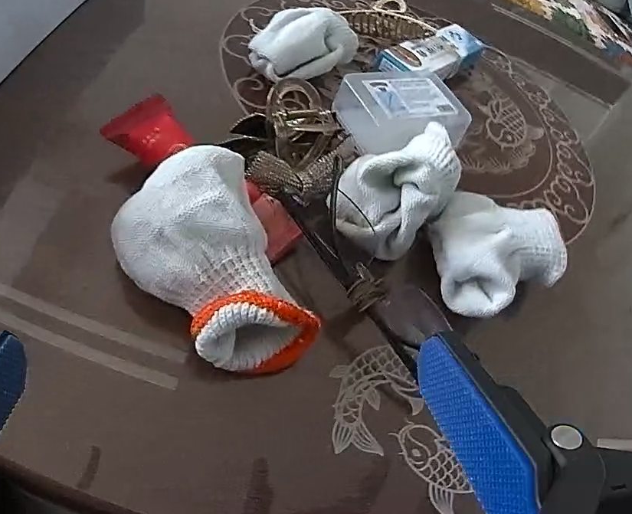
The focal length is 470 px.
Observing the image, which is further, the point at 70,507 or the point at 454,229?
the point at 454,229

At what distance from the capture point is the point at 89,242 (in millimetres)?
225

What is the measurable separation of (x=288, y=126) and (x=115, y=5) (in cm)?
24.0

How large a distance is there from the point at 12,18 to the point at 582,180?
0.491 m

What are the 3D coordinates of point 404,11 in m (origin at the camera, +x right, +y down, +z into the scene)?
(0.091, -0.222, 0.393)

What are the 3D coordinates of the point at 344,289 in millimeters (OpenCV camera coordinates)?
(16, 17, 256)

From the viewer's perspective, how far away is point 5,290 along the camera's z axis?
19.6cm

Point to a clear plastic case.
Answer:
(401,109)

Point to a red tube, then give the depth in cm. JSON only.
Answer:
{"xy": [152, 132], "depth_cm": 23.6}

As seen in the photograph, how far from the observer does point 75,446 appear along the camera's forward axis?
0.173 meters

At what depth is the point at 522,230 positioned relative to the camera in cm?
26.4

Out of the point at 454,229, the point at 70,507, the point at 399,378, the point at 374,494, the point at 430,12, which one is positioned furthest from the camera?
the point at 430,12

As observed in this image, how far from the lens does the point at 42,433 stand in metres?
0.170

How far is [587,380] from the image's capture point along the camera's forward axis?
0.271m

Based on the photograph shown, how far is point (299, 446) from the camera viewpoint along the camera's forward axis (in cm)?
20.5

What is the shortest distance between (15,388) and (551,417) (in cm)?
27.3

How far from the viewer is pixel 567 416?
25.2 centimetres

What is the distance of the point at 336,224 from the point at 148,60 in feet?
0.637

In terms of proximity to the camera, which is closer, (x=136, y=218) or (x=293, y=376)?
(x=136, y=218)
